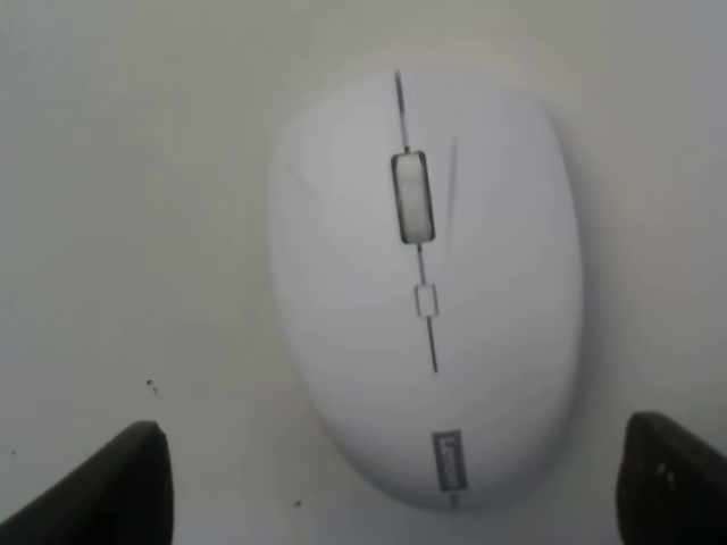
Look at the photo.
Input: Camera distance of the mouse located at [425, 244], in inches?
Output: About 4.8 in.
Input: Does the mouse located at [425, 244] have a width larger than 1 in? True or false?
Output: true
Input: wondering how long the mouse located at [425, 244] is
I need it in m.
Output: It's about 0.089 m long.
